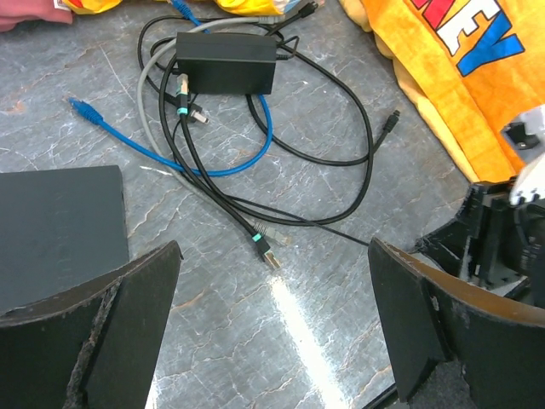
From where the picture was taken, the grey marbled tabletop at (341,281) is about 38.1cm away.
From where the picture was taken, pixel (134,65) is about 38.7cm away.
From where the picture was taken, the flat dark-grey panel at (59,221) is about 29.7cm away.
